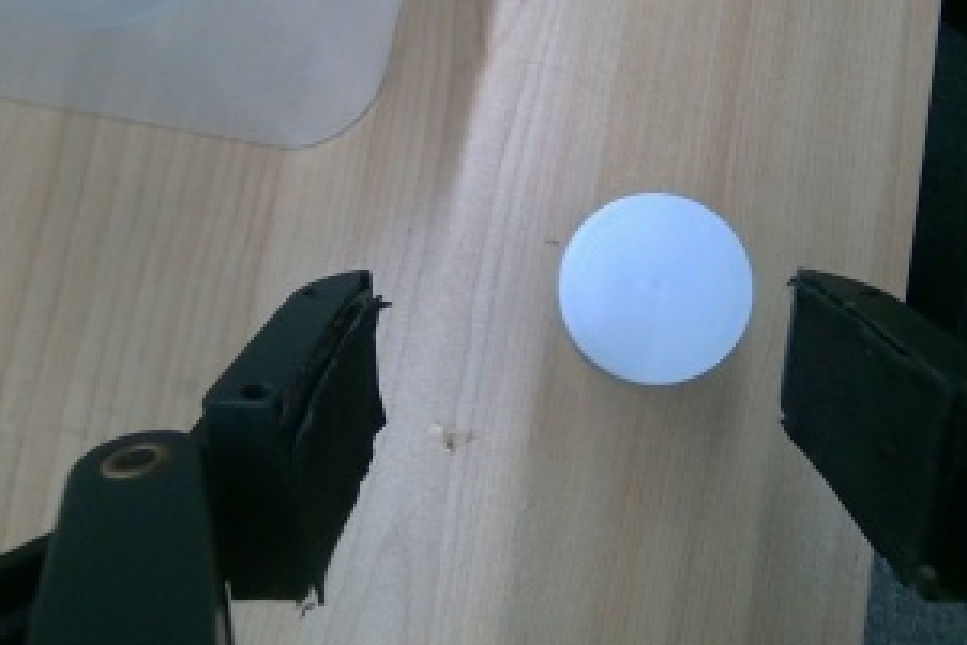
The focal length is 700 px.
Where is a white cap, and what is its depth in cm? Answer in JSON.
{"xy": [656, 287], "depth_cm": 14.4}
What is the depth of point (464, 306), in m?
0.201
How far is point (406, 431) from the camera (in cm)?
19.8
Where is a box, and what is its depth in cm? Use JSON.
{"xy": [117, 4], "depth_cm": 11.9}
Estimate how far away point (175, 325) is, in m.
0.209
